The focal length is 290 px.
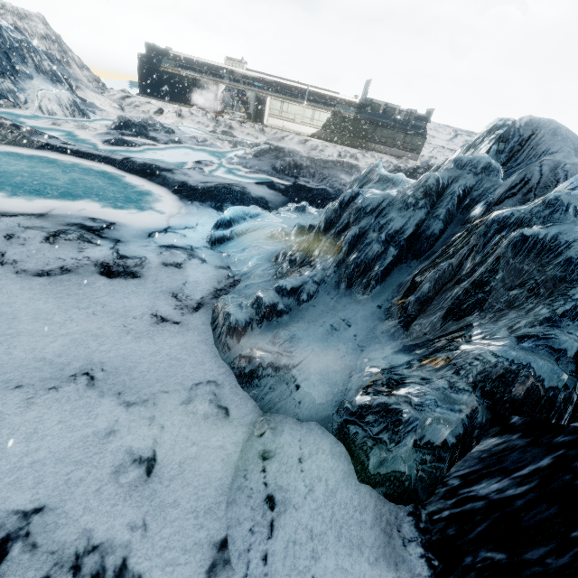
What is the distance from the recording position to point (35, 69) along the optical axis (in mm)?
21953

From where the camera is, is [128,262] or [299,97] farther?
[299,97]

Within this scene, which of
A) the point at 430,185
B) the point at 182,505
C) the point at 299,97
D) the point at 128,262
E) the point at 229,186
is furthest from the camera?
the point at 299,97

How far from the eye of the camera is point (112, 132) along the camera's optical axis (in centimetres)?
1878

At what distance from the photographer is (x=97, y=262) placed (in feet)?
23.3

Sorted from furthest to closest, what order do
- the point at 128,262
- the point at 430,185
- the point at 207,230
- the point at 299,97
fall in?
1. the point at 299,97
2. the point at 207,230
3. the point at 128,262
4. the point at 430,185

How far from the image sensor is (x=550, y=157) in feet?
16.1

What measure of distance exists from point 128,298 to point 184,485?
4218 mm

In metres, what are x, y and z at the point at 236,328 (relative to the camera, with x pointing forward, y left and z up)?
(5.59, 1.02, -0.76)

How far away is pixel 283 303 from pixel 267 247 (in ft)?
11.5

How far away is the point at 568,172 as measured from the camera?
4387 mm

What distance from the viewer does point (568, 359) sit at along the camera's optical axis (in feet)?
9.55

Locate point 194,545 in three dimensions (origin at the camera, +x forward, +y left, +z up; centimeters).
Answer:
(331, 108, -295)

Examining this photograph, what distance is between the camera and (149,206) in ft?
38.0

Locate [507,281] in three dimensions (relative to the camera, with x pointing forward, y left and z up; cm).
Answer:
(360, -272, 10)

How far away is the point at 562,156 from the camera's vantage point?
488 centimetres

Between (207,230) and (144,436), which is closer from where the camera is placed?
(144,436)

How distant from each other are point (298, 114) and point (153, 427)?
116 feet

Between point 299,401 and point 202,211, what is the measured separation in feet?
30.5

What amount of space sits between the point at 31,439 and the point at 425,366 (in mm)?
5300

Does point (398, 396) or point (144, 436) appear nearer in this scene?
point (398, 396)

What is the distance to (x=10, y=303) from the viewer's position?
5.72 metres

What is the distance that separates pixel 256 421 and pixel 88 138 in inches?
798
